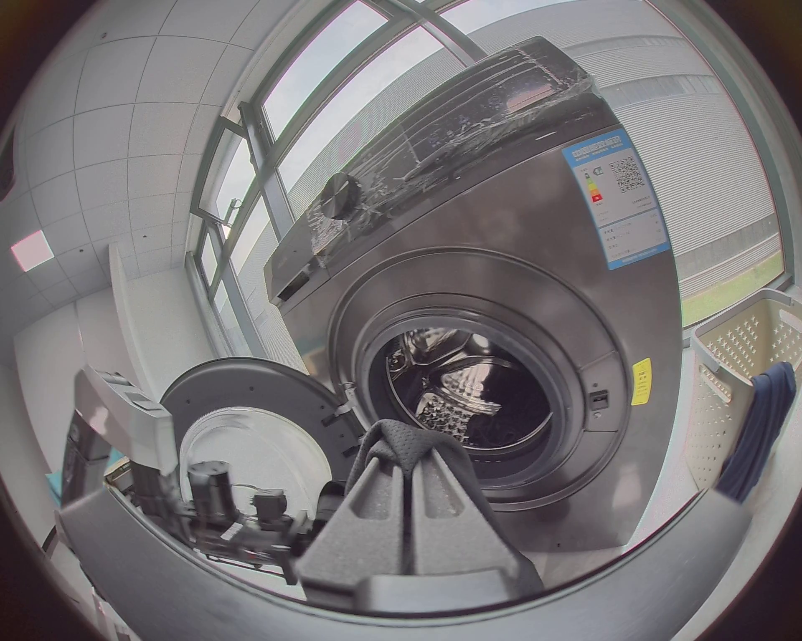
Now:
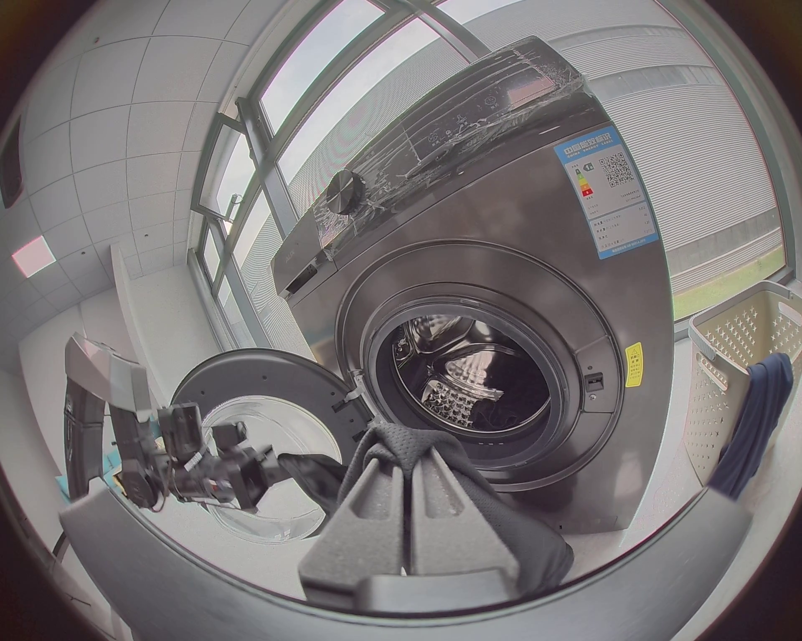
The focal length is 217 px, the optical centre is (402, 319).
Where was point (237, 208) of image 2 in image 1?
[236, 212]
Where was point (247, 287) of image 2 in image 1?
[244, 293]
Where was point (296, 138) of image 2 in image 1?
[297, 144]
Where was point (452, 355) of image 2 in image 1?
[448, 368]
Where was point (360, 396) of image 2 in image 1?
[351, 410]
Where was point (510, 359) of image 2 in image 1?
[507, 372]
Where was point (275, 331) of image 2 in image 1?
[270, 338]
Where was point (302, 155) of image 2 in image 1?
[303, 163]
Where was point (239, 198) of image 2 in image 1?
[239, 202]
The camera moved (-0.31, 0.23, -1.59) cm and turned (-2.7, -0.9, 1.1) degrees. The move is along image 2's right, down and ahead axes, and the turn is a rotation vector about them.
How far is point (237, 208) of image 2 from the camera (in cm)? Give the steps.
Same point in image 1: (236, 212)
Lens distortion: too large to triangulate
Depth by eye: about 175.4 cm
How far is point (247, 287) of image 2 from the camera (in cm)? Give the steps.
Same point in image 1: (244, 293)
Lens distortion: too large to triangulate
Depth by eye: about 227.1 cm
